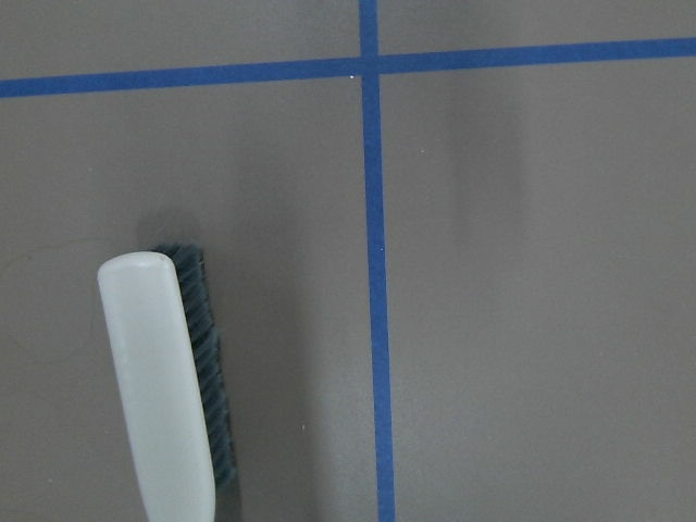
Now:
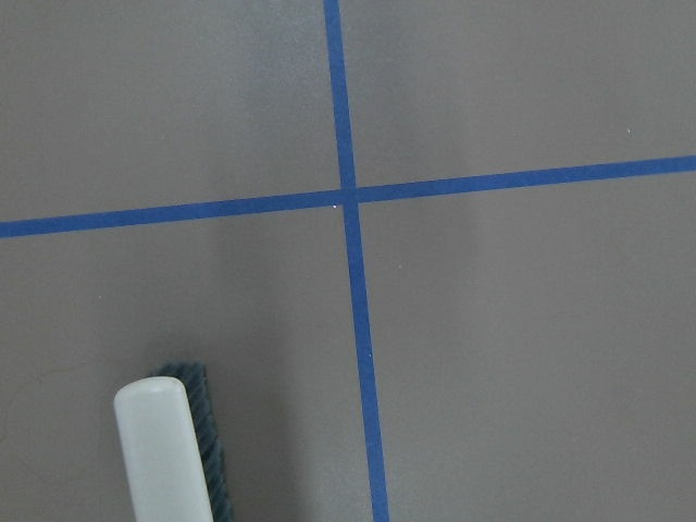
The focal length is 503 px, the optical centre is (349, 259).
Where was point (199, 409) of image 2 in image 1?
[193, 292]
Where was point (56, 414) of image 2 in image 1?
[47, 291]
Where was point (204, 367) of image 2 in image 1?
[201, 250]
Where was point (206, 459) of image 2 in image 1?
[198, 345]
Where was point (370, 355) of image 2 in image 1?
[382, 248]
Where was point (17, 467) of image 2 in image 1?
[10, 342]
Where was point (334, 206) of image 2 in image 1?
[351, 76]
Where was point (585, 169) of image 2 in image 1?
[654, 44]
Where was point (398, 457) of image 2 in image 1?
[406, 359]
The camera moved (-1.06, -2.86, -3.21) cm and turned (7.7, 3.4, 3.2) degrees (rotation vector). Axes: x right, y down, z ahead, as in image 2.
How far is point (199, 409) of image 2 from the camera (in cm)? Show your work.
Same point in image 1: (193, 292)
Lens distortion: small
Without the rotation = (193, 292) rotated by (-7.7, -3.4, -3.2) degrees = (160, 372)
Disparity in x = 160 - 199 = -39 px
Pixels from centre = 160 - 349 = -189 px
Depth = (focal length · move right - pixels from centre · move ahead) / disparity = (503 · (-1.06) - (-189) · (-3.21)) / (-39) = (-533.18 - 606.69) / (-39) = -1139.87 / (-39) = 29.2 cm
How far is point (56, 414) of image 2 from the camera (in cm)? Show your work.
Same point in image 1: (47, 291)
Lens distortion: small
Without the rotation = (47, 291) rotated by (-7.7, -3.4, -3.2) degrees = (2, 381)
Disparity in x = 2 - 56 = -54 px
Pixels from centre = 2 - 349 = -347 px
Depth = (focal length · move right - pixels from centre · move ahead) / disparity = (503 · (-1.06) - (-347) · (-3.21)) / (-54) = (-533.18 - 1113.87) / (-54) = -1647.05 / (-54) = 30.5 cm
